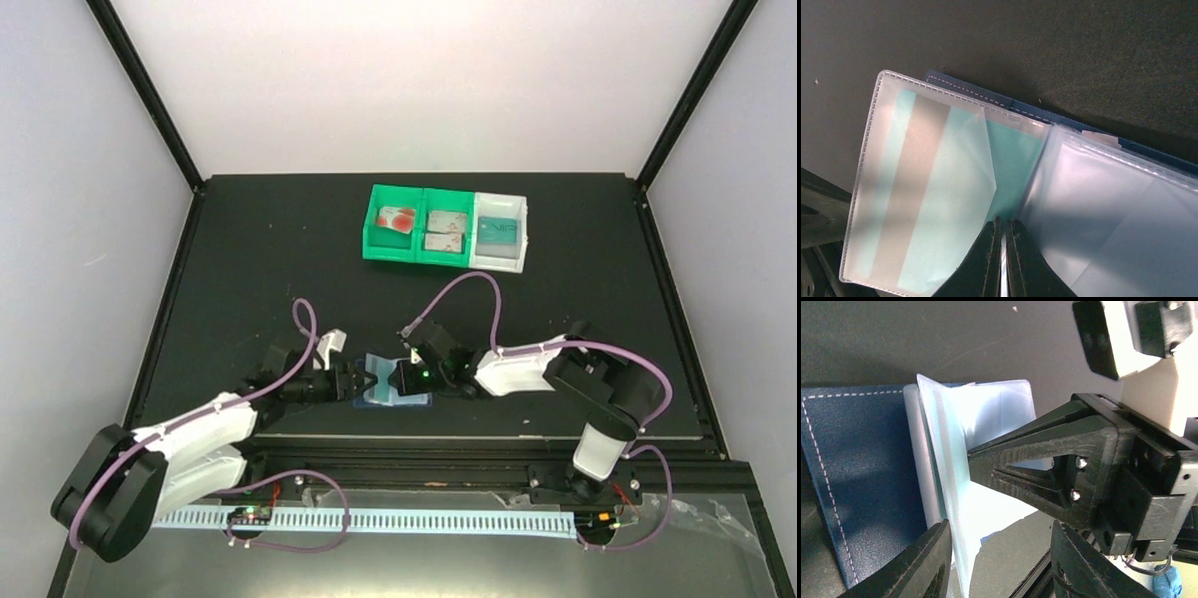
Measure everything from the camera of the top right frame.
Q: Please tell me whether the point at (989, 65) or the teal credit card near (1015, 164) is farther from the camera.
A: point at (989, 65)
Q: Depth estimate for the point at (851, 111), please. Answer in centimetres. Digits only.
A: 19.4
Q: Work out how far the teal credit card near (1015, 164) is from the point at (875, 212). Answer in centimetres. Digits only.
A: 6.1
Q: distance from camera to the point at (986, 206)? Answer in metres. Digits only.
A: 0.091
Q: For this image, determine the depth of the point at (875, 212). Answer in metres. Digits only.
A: 0.098
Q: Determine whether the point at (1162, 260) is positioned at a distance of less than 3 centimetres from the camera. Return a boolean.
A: False
